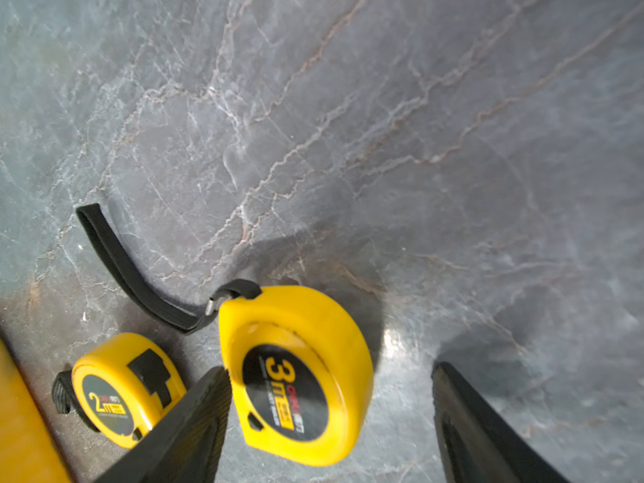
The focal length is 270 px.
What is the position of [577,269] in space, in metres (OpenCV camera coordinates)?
(0.073, 0.007, 0.076)

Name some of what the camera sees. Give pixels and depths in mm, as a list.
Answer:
- loose yellow tape measure (295, 376): 90 mm
- grey marbled tabletop (449, 167): 81 mm

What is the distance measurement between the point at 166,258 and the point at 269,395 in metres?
0.085

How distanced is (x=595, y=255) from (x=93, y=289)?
239mm

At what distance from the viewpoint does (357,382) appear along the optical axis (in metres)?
0.086

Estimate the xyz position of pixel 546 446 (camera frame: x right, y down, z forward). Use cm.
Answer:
(7.7, 6.5, 9.2)

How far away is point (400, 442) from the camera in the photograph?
0.374 ft

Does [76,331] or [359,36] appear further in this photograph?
[76,331]

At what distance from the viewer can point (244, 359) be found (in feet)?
0.325

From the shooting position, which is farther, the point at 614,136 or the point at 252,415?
the point at 252,415

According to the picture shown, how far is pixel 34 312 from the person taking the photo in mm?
207

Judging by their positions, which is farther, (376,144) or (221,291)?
(221,291)

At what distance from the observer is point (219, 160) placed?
0.368 ft

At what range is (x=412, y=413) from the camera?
0.108 metres

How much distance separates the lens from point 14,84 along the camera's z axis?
0.150m

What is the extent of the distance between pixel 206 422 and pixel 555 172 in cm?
11.7

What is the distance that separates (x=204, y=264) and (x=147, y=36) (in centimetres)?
9.2

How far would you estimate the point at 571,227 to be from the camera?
0.074m
